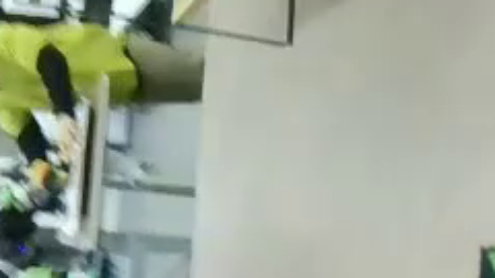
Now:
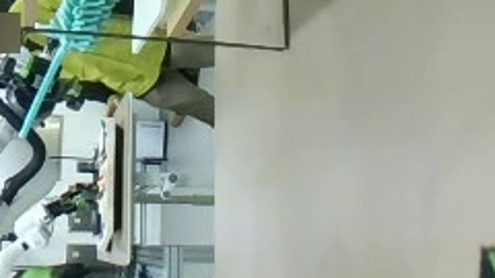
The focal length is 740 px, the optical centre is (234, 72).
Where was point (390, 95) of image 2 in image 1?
[404, 99]
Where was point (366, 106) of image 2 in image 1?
[375, 107]
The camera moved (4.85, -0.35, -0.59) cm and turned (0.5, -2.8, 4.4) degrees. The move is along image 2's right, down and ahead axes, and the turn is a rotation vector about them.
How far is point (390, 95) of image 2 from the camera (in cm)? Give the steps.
In image 1: (404, 99)
Lens distortion: small
Corrected for the turn = (404, 99) rotated by (-0.5, 2.8, -4.4) degrees = (444, 91)
Disparity in x = 444 - 390 = 54 px
Pixels from centre = 444 - 234 = 210 px
Depth = (focal length · move right - pixels from centre · move ahead) / disparity = (740 · 4.85 - 210 · (-0.59)) / 54 = (3589 - (-123.9)) / 54 = 3712.9 / 54 = 68.8 cm
